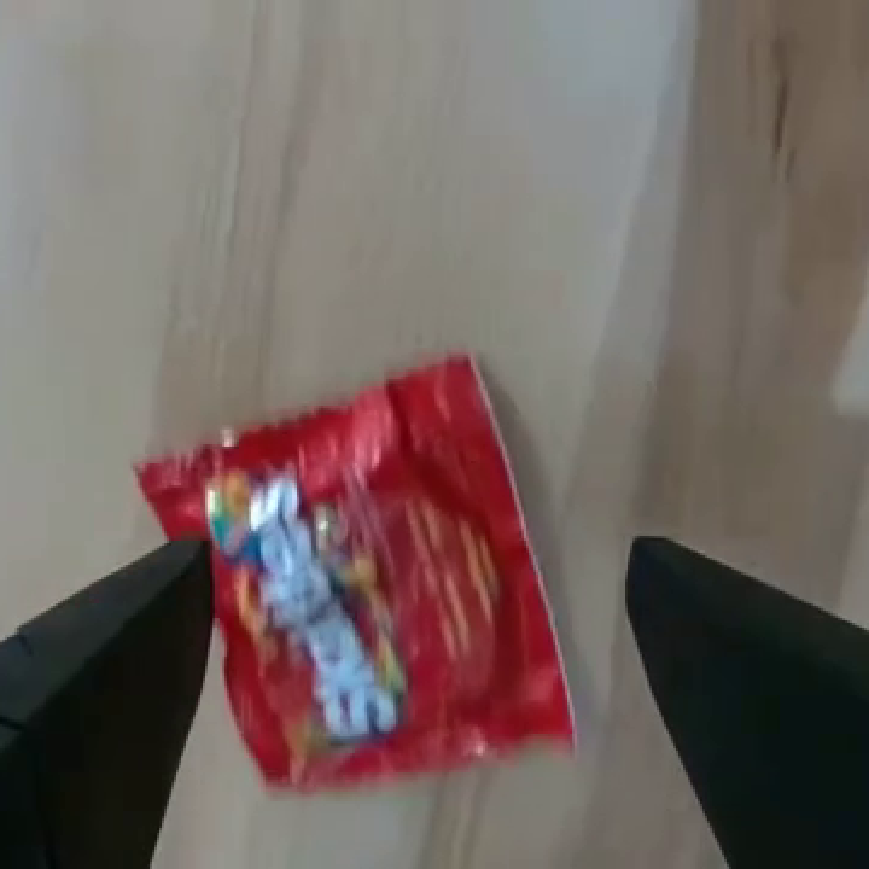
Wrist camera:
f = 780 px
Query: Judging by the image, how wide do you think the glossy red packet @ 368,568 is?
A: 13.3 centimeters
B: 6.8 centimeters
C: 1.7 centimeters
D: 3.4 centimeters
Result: B
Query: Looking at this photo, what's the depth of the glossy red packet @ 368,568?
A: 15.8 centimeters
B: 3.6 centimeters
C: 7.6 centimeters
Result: A
